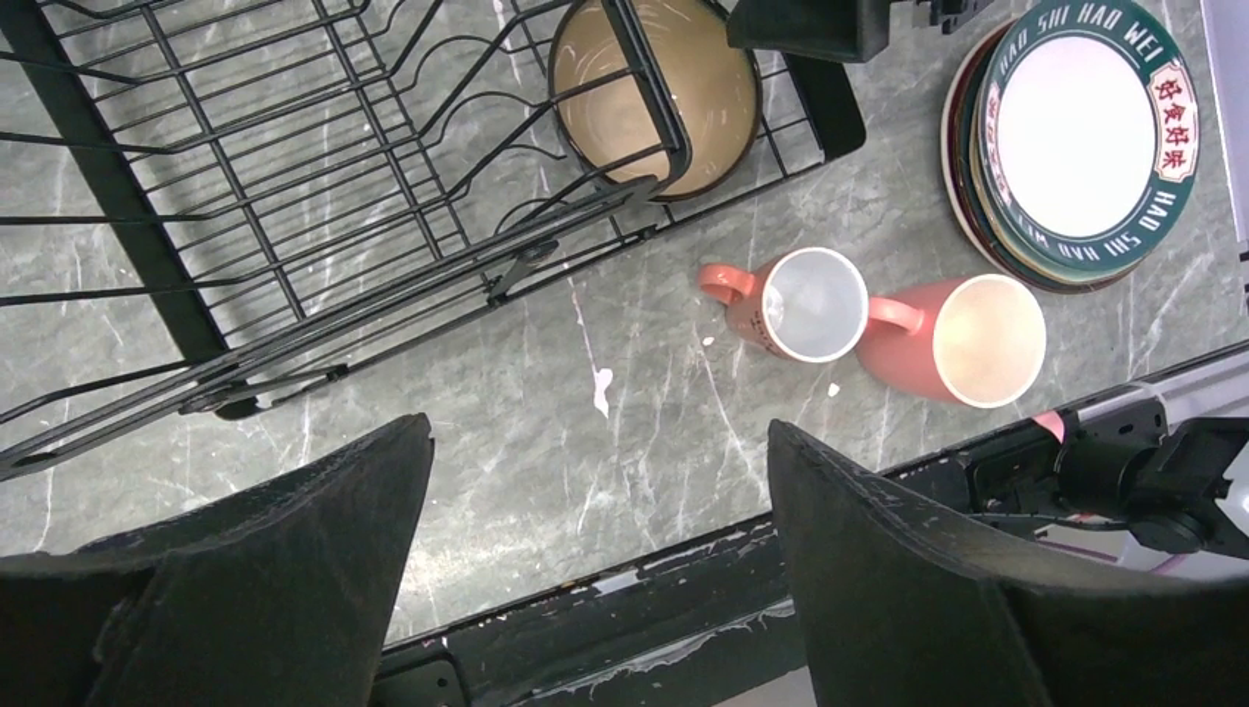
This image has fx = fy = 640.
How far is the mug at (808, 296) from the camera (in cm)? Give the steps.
True size ≈ 6.7 cm
Endpoints: (801, 250), (820, 362)
Apparent size = sqrt((820 - 801)^2 + (362 - 250)^2) = 114 px
Distance = focal length * true size / apparent size = 640 * 6.7 / 114 = 37.6 cm
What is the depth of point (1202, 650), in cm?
4.2
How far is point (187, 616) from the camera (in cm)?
6.7
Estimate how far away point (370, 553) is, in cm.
11.4
